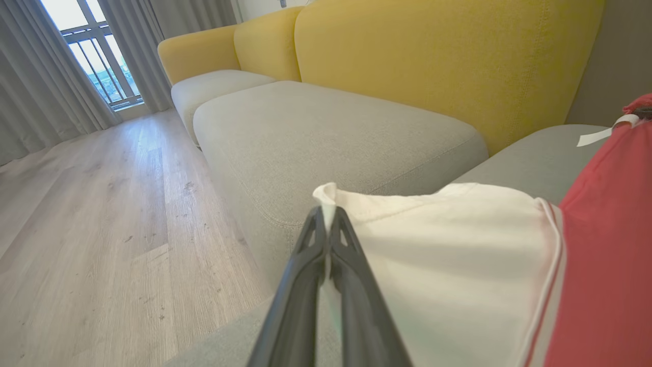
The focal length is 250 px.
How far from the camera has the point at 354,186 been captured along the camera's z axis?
1.435 ft

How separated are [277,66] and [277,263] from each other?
141.4 centimetres

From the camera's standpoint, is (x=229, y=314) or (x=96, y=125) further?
(x=96, y=125)

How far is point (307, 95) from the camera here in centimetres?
93.8

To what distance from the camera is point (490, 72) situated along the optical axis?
0.552 metres

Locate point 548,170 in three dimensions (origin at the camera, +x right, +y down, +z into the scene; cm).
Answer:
(31.9, -3.5, 34.6)

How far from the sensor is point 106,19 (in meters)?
2.279

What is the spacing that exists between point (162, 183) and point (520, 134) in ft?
5.052

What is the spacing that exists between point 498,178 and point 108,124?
3.500 m

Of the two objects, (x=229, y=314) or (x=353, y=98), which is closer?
(x=229, y=314)

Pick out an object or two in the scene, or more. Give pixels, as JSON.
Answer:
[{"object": "white sleeve", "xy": [448, 254]}]

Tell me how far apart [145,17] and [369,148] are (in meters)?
3.175

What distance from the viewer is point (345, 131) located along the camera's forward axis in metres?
0.581

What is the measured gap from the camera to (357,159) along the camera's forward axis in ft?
1.595

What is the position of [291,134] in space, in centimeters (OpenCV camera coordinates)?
(-8.7, -14.9, 61.6)

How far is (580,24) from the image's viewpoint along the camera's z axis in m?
0.485

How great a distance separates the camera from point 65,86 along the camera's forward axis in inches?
90.86

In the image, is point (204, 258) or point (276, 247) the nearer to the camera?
point (276, 247)
